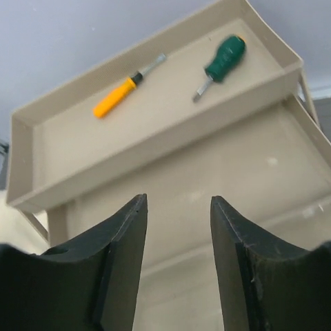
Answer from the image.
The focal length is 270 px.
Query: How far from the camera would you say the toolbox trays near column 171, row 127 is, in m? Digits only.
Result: 0.298
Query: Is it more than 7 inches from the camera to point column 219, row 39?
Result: yes
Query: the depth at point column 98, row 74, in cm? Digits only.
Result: 40.1
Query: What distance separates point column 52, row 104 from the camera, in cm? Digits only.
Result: 42.5
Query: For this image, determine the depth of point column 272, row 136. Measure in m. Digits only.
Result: 0.358
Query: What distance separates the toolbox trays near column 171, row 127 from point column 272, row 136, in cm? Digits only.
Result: 15.0
